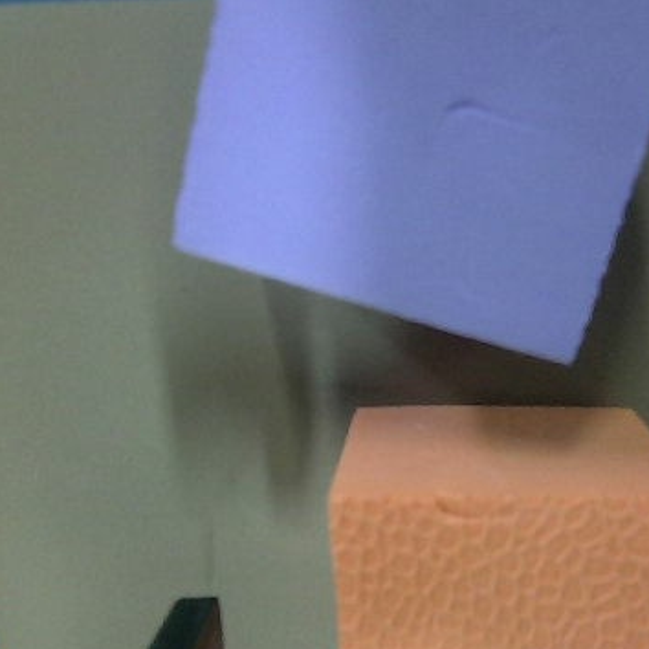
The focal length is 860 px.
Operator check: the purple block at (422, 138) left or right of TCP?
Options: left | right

left

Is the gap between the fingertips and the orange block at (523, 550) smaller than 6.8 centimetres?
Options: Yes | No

Yes

